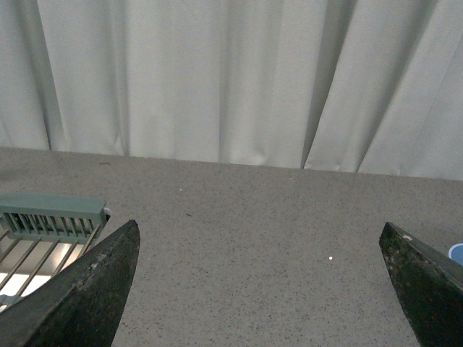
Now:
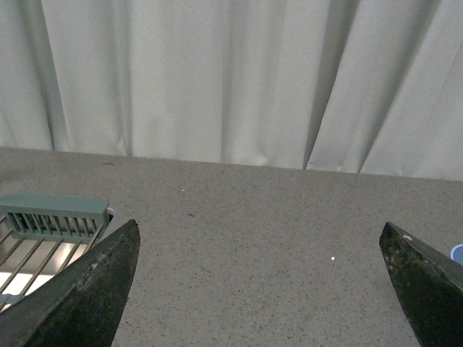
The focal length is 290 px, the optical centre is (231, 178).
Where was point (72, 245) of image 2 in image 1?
[69, 245]
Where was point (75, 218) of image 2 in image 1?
[72, 218]
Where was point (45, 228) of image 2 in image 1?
[42, 229]
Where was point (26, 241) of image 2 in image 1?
[22, 242]
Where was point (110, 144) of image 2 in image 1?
[107, 144]
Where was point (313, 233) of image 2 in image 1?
[311, 233]
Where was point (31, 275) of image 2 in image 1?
[27, 276]
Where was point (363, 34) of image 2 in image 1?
[361, 33]
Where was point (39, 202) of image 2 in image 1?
[35, 202]
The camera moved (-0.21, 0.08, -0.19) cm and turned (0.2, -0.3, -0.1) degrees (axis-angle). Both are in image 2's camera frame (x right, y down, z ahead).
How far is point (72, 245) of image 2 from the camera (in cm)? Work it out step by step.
Match in image 1: (69, 245)
Lens distortion: small
Without the rotation = (69, 245) rotated by (-0.2, 0.3, 0.1) degrees = (71, 246)
Parallax in x = 71 - 72 = -1 px, too small to triangulate
Depth ~ 47.5 cm
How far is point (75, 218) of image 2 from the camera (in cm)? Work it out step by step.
Match in image 1: (72, 218)
Lens distortion: small
Without the rotation = (72, 218) rotated by (-0.2, 0.3, 0.1) degrees = (74, 219)
Parallax in x = 74 - 75 = -1 px, too small to triangulate
Depth ~ 47.1 cm
